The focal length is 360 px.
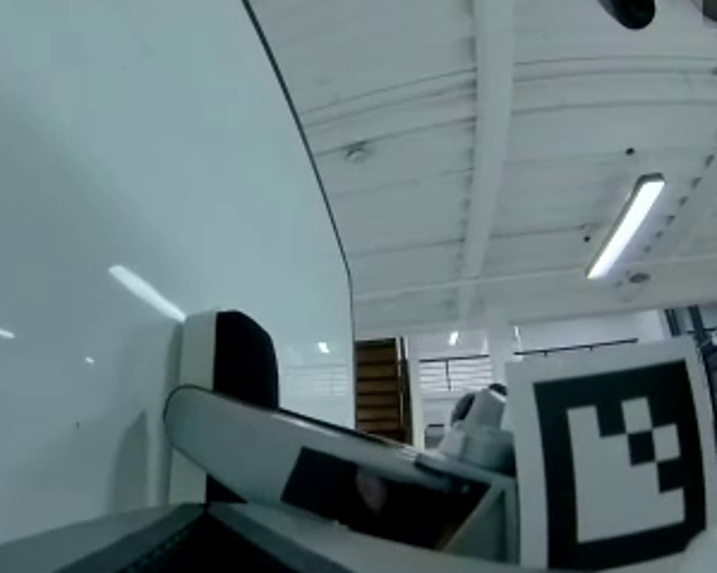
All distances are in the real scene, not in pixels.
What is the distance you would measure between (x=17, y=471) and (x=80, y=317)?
0.054 m

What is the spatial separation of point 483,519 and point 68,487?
0.424ft

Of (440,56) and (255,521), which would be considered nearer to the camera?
(255,521)

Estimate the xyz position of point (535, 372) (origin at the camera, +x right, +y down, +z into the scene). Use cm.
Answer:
(5.5, 2.5, 11.4)

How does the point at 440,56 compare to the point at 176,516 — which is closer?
the point at 176,516

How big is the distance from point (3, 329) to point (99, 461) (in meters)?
0.058

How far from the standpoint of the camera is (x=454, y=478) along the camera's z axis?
0.360ft

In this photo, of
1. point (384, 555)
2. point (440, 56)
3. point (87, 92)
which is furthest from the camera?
point (440, 56)

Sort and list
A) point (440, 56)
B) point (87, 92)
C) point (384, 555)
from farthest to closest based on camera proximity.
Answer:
point (440, 56) > point (87, 92) > point (384, 555)

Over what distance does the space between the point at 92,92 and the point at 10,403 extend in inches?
5.04

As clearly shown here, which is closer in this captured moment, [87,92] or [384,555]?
[384,555]

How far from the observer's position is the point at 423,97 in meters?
1.993

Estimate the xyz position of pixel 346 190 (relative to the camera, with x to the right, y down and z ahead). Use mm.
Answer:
(-64, -656, 2558)

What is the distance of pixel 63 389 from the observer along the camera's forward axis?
0.082 meters

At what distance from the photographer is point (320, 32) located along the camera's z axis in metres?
1.614

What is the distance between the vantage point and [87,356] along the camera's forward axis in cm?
9.5

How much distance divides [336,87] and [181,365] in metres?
2.059

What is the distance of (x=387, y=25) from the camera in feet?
5.346

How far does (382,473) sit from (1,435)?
0.379 ft

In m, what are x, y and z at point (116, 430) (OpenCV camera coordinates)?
(-0.083, 0.052, 0.102)

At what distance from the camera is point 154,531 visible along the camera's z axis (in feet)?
0.217

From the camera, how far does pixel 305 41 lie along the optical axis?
164.5cm

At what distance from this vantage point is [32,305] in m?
0.076
